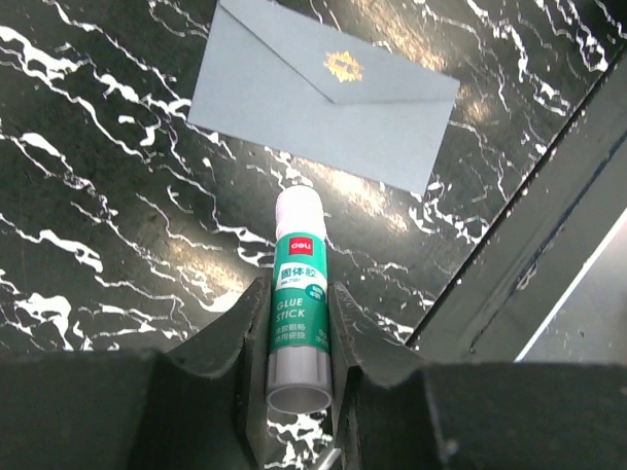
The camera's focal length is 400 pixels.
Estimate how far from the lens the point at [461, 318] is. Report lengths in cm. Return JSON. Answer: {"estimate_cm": 41.6}
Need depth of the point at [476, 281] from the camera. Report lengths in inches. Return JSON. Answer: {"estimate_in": 16.3}
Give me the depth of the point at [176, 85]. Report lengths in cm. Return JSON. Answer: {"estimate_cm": 31.2}
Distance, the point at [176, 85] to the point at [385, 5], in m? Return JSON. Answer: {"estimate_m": 0.188}
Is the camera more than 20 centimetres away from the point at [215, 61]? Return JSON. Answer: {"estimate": true}
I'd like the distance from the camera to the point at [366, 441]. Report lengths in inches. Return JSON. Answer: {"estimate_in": 2.6}
